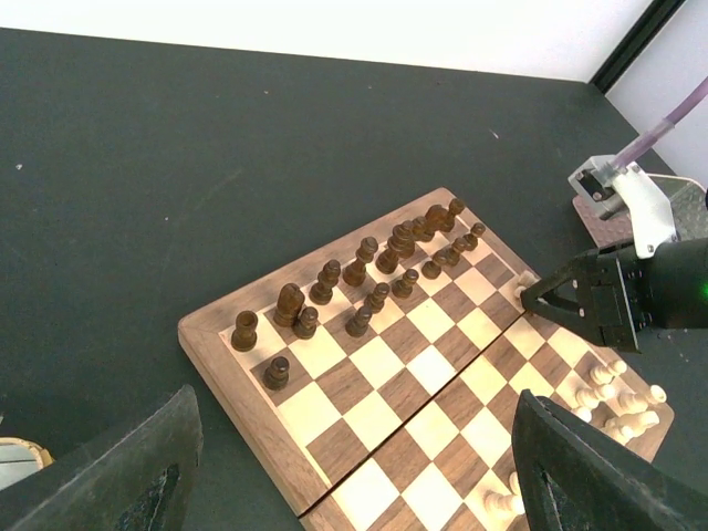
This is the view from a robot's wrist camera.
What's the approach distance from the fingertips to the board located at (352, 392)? 15.5 cm
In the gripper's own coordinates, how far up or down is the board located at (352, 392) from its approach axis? down: 12.9 cm
